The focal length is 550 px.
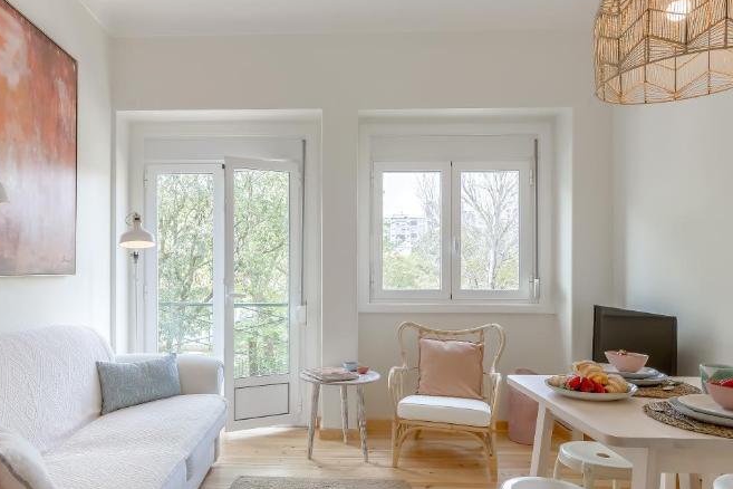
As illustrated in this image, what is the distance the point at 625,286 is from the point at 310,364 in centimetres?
233

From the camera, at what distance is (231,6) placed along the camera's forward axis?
3.76 meters

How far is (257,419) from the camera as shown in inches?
154

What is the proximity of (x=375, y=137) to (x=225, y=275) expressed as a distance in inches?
63.9

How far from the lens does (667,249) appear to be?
3.53 meters

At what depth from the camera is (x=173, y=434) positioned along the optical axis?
2.38 m

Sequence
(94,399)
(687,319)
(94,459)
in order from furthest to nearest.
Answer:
(687,319) > (94,399) > (94,459)

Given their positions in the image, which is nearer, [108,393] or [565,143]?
[108,393]

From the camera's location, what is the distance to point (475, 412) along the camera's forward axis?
331cm

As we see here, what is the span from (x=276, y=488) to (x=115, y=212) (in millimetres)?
2353

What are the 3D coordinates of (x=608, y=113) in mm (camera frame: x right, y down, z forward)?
(1719, -929, 4257)

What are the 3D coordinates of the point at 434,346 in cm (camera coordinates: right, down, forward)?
(46, 72, 382)

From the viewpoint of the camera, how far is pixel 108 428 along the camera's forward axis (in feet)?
8.00

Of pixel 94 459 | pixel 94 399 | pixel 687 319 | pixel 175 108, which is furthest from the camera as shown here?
pixel 175 108

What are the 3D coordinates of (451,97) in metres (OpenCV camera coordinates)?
(0.59, -1.05, 4.15)

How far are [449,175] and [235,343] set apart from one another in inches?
83.5

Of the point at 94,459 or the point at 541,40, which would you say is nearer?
the point at 94,459

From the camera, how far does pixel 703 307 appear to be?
318cm

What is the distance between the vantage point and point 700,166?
3.27 metres

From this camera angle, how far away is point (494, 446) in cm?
358

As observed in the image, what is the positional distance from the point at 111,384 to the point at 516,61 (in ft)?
11.5

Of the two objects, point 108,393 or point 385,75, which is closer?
point 108,393

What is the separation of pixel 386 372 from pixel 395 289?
0.66 m
